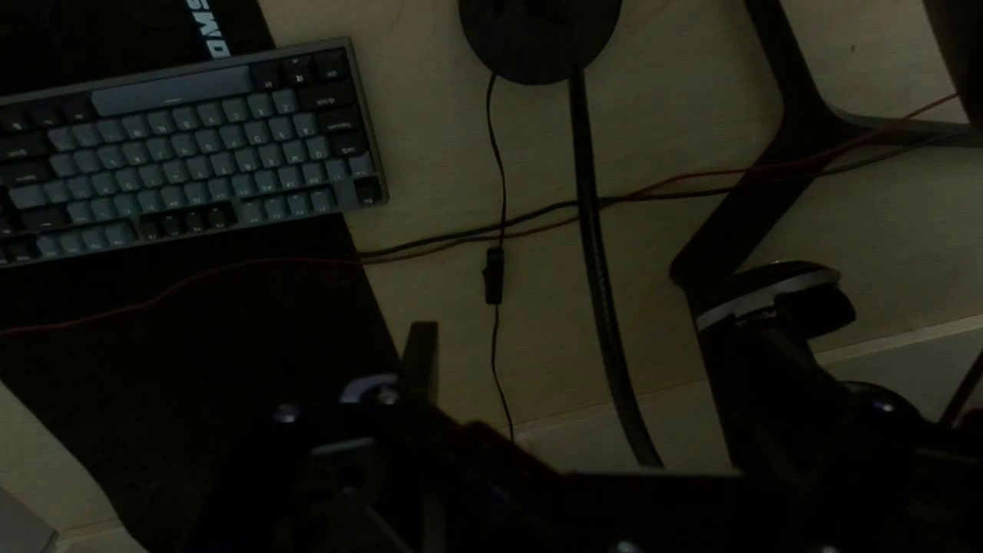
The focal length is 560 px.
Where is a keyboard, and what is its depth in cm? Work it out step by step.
Pixel: (223, 144)
Edge pixels: (166, 69), (195, 235)
Size in pixels = sqrt((195 - 166)^2 + (235 - 69)^2) = 169 px
Real size: about 12.9 cm
Distance = focal length * real size / size in pixels = 560 * 12.9 / 169 = 42.7 cm
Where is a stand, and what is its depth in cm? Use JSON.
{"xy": [820, 127], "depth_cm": 48.6}
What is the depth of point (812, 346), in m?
0.654
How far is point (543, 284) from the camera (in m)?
0.574
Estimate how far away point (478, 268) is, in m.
0.556
